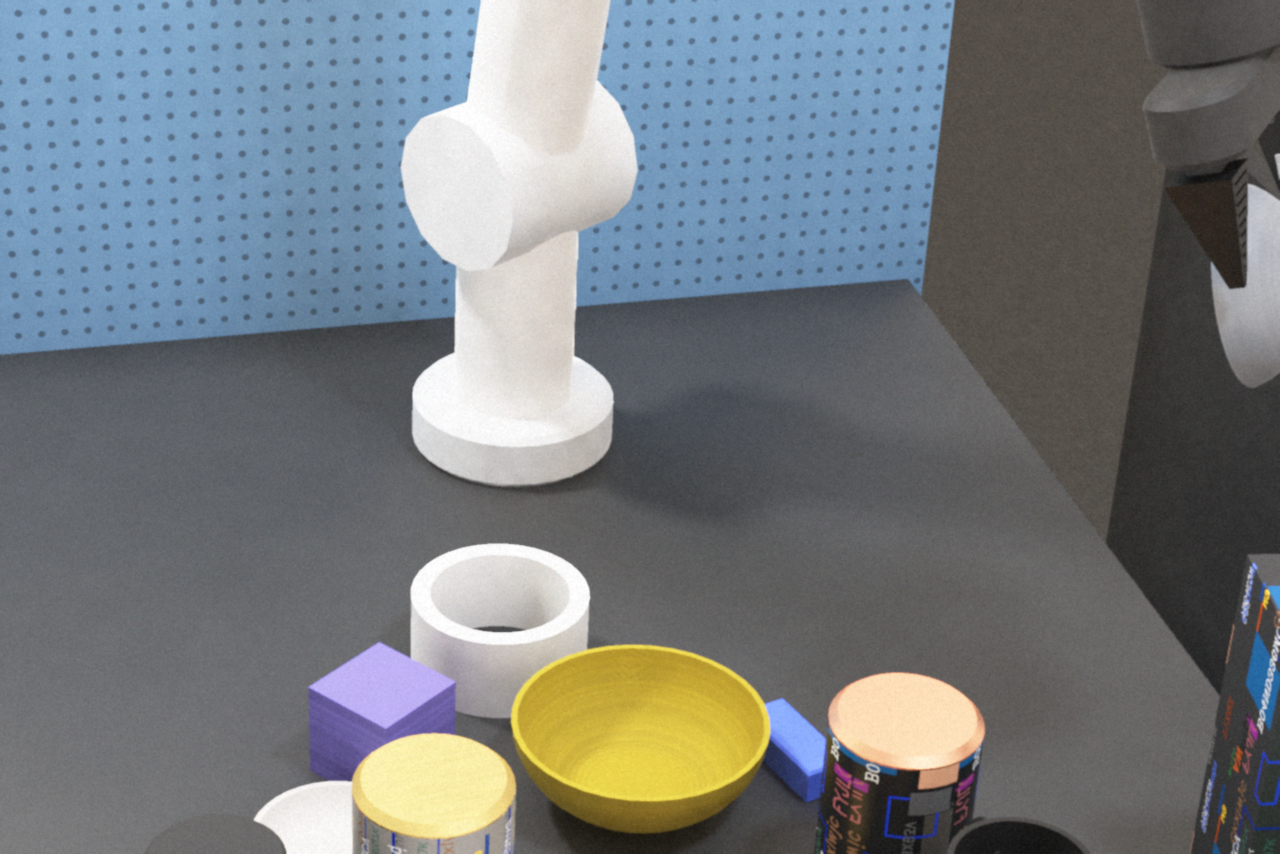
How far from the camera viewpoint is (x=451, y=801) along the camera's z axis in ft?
3.969

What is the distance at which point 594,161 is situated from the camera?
5.195 ft

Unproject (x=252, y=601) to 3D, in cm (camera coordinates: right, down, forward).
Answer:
(-21.9, 9.8, 153.1)

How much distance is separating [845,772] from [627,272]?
2.122 ft

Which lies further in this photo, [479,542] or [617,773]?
[479,542]

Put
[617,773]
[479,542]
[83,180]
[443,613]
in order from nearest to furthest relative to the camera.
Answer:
[617,773], [443,613], [479,542], [83,180]

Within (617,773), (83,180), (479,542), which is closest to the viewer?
(617,773)

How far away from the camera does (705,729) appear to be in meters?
1.422

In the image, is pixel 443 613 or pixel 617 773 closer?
pixel 617 773

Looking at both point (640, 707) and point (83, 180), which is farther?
point (83, 180)

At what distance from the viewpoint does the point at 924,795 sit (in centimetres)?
126.1

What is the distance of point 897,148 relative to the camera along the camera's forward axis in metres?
1.857

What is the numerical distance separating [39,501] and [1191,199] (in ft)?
2.460

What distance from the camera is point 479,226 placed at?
1.568 meters

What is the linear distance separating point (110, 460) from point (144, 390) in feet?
0.285

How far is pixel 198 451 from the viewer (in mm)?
1667

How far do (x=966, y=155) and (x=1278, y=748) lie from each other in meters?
3.022

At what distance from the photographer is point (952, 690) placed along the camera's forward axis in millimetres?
1301

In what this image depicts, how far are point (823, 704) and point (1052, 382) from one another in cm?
217.3

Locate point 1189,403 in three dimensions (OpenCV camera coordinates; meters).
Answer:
(0.394, -0.017, 1.946)

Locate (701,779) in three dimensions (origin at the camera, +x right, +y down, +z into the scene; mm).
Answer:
(32, 182, 1402)

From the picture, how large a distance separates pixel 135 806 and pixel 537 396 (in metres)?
0.398

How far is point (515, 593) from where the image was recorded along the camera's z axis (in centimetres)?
150.9
